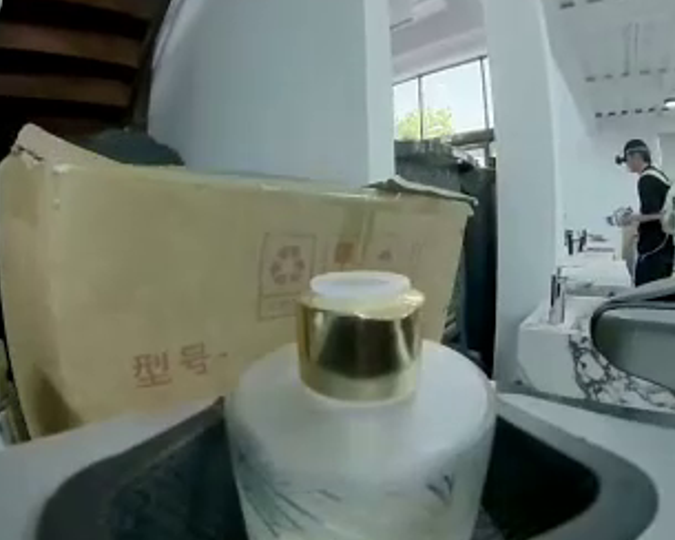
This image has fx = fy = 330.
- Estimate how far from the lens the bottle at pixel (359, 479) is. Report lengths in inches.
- roughly 2.0 in
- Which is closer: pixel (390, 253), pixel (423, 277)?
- pixel (390, 253)
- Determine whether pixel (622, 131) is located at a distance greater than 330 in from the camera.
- no
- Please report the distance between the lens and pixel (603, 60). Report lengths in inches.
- roughly 107.5 in
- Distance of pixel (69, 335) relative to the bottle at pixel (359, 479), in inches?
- roughly 8.1 in
